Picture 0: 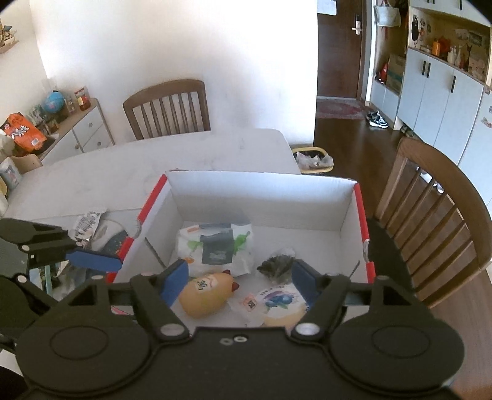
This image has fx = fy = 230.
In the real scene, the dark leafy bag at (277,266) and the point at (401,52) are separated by 2.714m, point to point.
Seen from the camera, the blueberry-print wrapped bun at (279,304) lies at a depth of 0.236m.
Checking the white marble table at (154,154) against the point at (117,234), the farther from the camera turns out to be the white marble table at (154,154).
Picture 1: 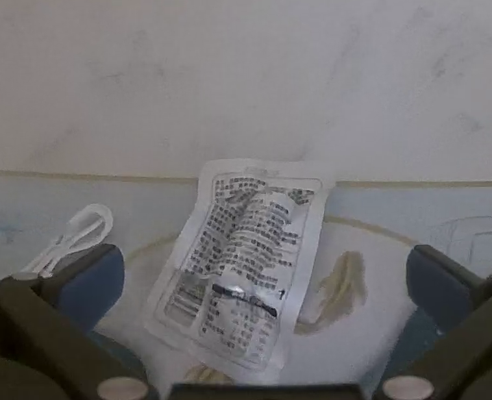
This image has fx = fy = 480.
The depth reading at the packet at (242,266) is 0.210m.
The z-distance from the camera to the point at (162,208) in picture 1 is 0.252m.
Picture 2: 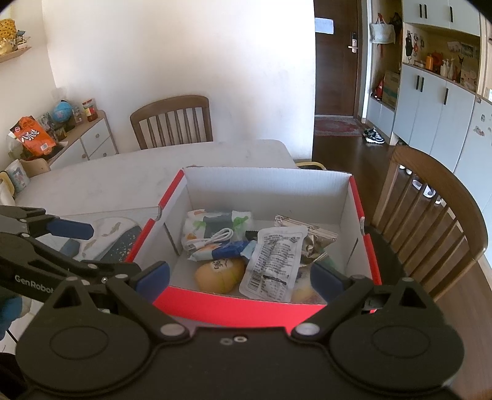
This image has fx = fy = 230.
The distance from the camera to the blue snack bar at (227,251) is 0.288m.
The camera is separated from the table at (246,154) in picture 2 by 0.604m.
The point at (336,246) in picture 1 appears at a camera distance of 0.227m.
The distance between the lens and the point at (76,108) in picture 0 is 1.055m.
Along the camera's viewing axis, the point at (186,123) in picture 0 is 1.210m out.
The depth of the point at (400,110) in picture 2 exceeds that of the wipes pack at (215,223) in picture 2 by 1.419m.
